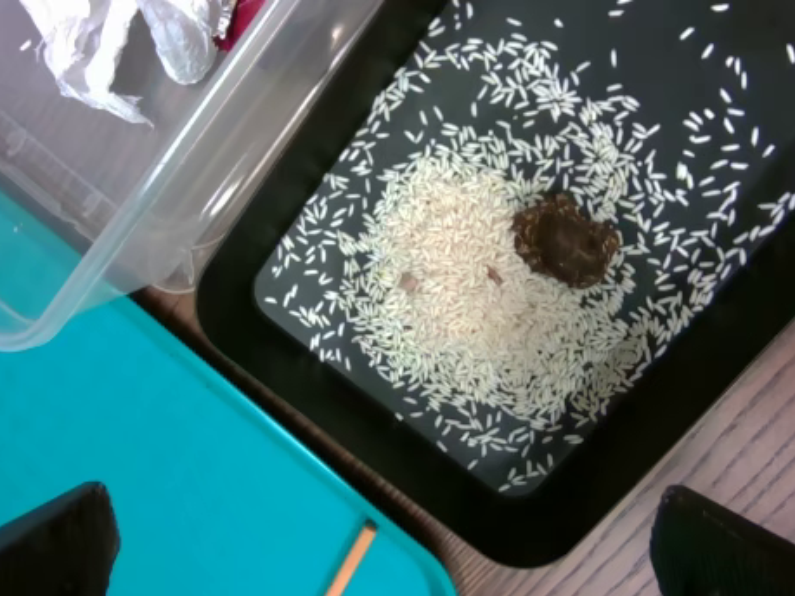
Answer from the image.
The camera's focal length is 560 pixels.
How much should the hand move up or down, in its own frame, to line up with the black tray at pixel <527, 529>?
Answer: 12.9 cm down.
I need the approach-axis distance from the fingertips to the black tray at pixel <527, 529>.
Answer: 12.2 cm.
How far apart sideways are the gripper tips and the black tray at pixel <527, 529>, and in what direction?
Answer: 6.7 cm to the right.
